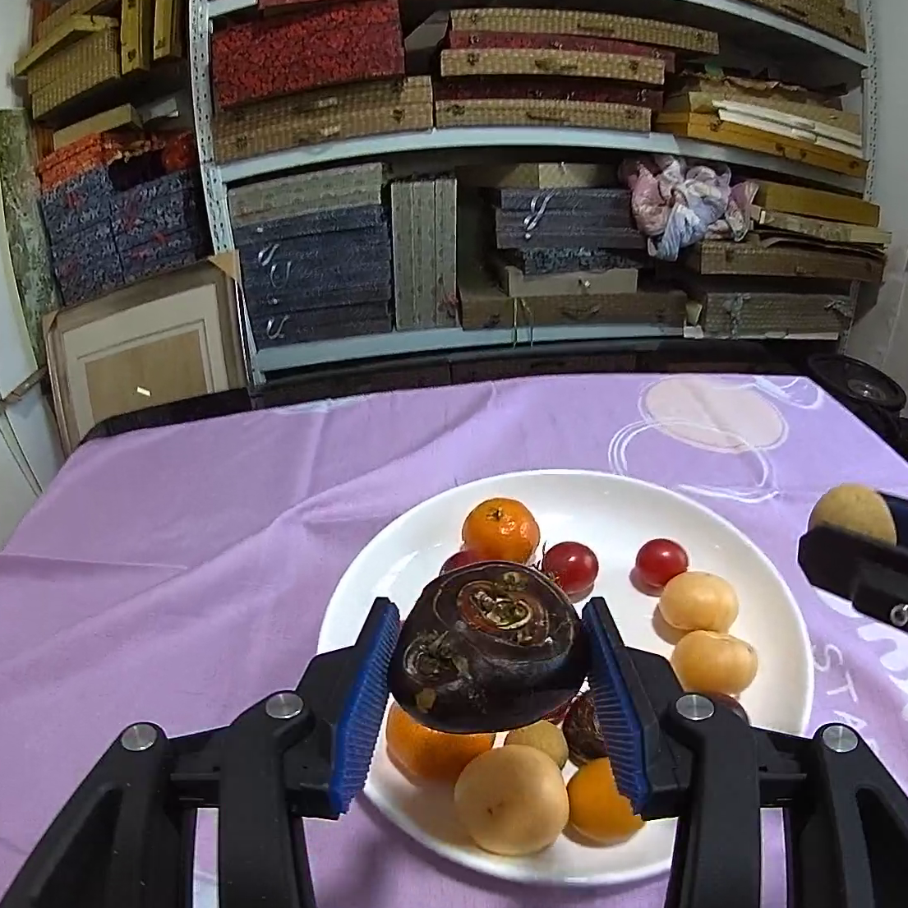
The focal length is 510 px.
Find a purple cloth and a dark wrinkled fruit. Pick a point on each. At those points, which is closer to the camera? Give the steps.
Purple cloth: pixel (167, 583), depth ≈ 28.3 cm
Dark wrinkled fruit: pixel (490, 650), depth ≈ 10.0 cm
Comparison: 10.0 < 28.3
Closer to the camera: dark wrinkled fruit
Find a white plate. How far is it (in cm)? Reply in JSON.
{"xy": [614, 513], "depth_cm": 33.1}
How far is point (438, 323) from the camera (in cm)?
128.8
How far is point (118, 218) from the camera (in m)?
0.963
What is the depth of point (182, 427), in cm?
49.7
